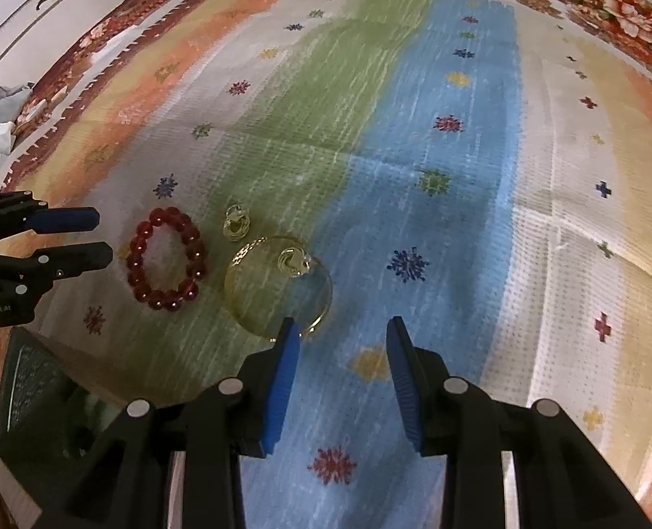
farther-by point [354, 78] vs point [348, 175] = 37 millimetres
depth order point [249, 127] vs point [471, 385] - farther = point [249, 127]
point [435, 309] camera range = 164 millimetres
